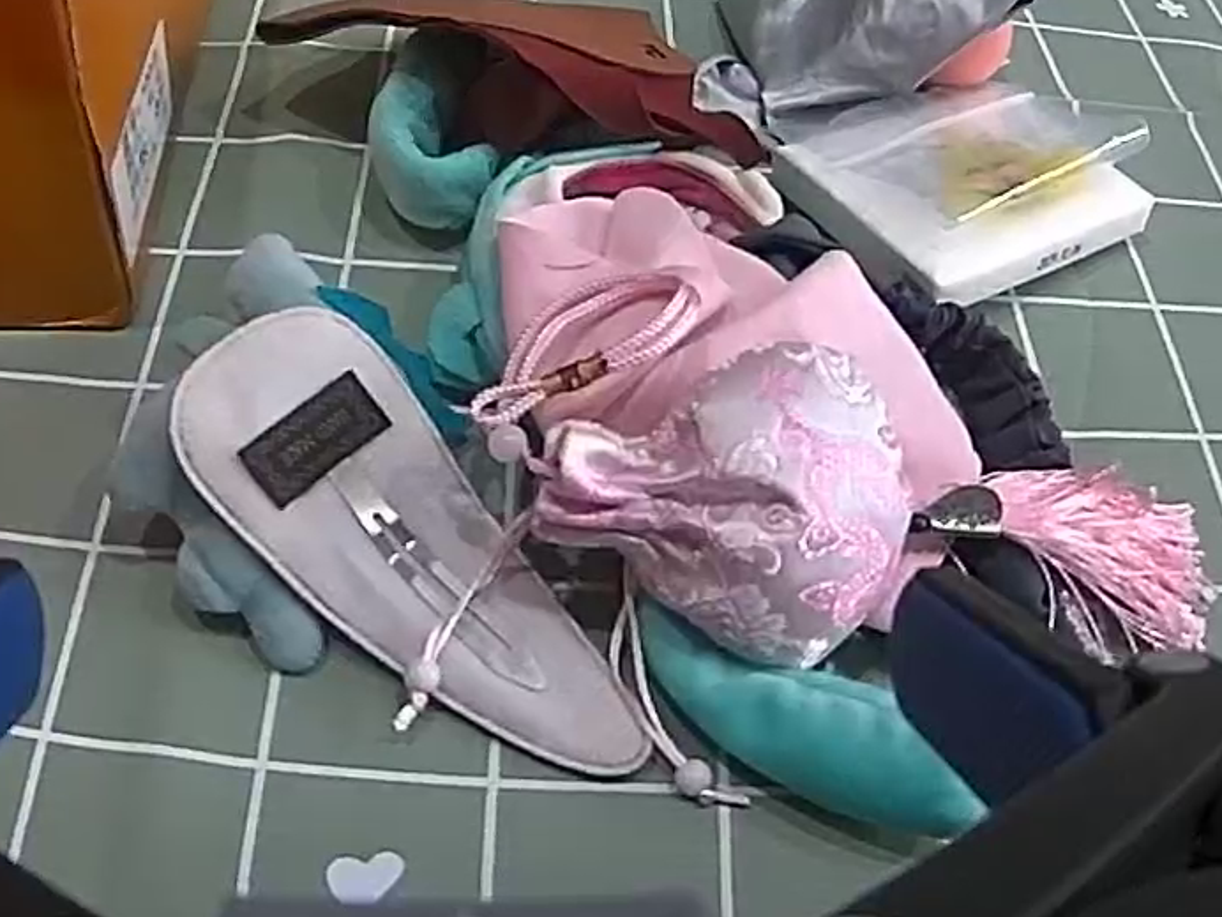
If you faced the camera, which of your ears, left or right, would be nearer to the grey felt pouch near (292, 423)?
Right.
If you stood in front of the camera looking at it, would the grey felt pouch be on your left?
No.
